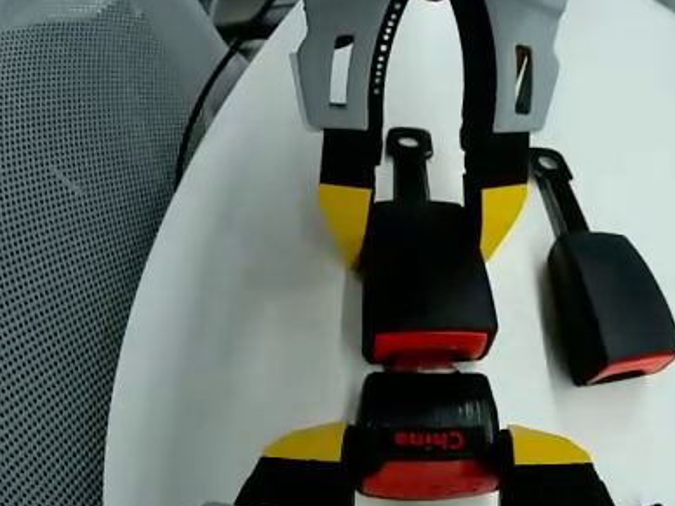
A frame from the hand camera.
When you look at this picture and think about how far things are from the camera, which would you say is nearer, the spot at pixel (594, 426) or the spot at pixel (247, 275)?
spot at pixel (594, 426)
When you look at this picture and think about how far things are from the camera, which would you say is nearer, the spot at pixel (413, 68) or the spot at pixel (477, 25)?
spot at pixel (477, 25)
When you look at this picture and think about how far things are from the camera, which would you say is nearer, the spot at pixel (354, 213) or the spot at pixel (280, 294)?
spot at pixel (354, 213)
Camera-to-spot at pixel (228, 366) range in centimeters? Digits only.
16.1
